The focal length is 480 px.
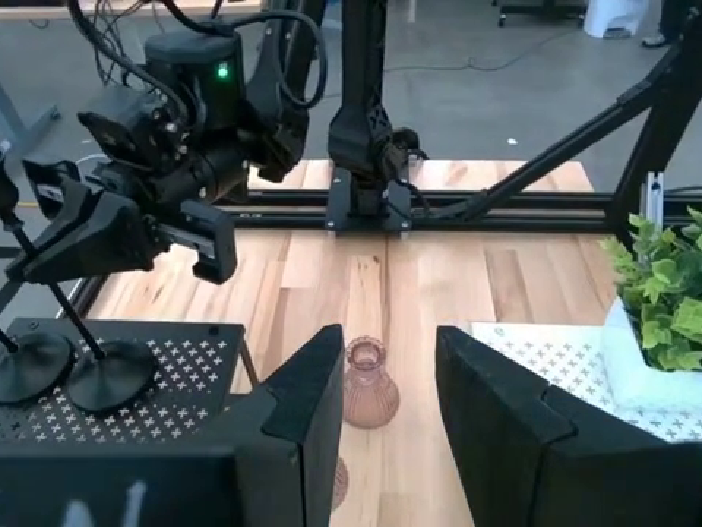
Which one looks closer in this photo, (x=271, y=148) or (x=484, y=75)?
(x=271, y=148)

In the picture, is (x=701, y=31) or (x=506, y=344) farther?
(x=701, y=31)

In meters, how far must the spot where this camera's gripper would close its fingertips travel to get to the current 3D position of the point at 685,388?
0.296

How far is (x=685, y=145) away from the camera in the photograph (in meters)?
2.384

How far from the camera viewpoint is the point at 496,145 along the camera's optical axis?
95.85 inches

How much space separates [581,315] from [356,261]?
30.1 cm

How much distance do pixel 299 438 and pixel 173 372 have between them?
36.7 centimetres

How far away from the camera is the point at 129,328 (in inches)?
16.74

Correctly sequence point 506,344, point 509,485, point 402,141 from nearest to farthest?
1. point 509,485
2. point 506,344
3. point 402,141

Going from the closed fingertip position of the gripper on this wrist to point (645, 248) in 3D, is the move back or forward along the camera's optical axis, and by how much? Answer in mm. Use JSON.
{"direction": "forward", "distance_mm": 187}

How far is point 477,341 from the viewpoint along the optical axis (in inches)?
3.71

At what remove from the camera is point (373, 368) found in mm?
446

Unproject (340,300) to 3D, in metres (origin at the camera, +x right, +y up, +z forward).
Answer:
(-0.015, -0.049, 0.620)

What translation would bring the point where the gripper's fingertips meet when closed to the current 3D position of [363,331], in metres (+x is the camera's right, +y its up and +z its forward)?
(0.005, -0.064, 0.474)

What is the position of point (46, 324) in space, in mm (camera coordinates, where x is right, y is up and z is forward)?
(-281, -56, 431)

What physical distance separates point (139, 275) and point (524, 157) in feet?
6.936

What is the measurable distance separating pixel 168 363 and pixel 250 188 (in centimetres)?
43.4

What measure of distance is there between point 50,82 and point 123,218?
3508 mm

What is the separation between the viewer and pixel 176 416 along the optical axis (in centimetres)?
36.3

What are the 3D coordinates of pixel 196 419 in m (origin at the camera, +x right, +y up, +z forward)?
(-0.119, -0.120, 0.361)

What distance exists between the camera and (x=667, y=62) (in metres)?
0.525

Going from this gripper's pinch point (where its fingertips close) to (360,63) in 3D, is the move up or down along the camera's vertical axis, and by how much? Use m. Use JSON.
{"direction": "up", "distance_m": 0.252}

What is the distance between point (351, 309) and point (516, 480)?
544mm

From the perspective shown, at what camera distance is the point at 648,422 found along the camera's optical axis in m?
0.346

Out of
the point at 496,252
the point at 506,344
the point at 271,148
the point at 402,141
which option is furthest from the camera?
the point at 402,141

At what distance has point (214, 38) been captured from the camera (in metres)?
0.373

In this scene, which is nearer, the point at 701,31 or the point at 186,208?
the point at 186,208
